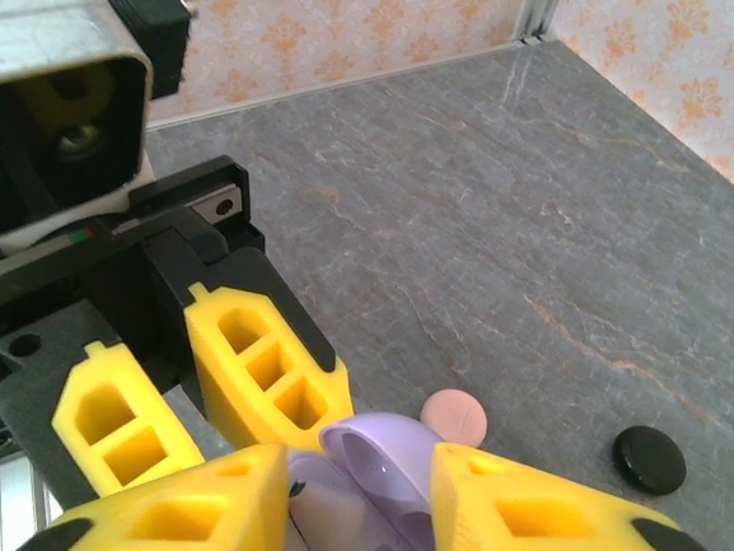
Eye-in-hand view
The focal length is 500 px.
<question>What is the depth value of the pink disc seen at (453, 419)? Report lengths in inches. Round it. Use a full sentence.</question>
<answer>The estimated depth of the pink disc seen at (453, 419) from the camera is 14 inches.</answer>
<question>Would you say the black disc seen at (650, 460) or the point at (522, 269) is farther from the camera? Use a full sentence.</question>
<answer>Comparing how far the black disc seen at (650, 460) and the point at (522, 269) are from the camera, the farther is the point at (522, 269).</answer>
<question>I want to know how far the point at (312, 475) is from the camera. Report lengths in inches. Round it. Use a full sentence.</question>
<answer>The range from the camera to the point at (312, 475) is 4 inches.</answer>
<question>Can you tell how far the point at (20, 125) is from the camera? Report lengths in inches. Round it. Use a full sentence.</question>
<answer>Measured from the camera, the point at (20, 125) is 3 inches away.</answer>
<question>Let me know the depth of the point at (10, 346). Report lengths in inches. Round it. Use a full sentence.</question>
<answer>The distance between the lens and the point at (10, 346) is 4 inches.</answer>
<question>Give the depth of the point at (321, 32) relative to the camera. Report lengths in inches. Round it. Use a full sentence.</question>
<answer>The range from the camera to the point at (321, 32) is 26 inches.</answer>
